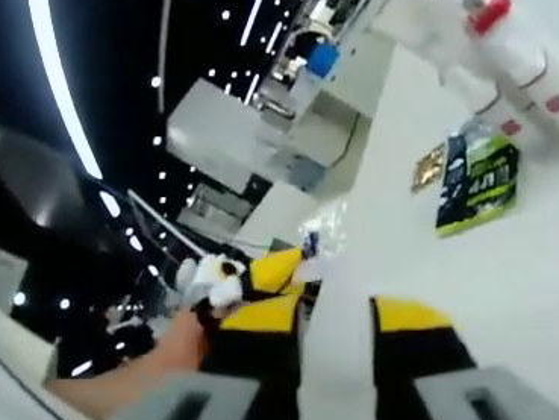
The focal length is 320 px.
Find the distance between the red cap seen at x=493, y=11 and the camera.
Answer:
14.5 centimetres.
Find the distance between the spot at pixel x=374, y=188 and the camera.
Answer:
56.9 centimetres.
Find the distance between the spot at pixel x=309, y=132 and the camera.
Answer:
383.1 centimetres.
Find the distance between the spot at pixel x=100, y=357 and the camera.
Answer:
427.2 centimetres.
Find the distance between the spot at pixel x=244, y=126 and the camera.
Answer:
473.0 centimetres.
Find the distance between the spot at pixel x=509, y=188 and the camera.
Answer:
23.5 centimetres.
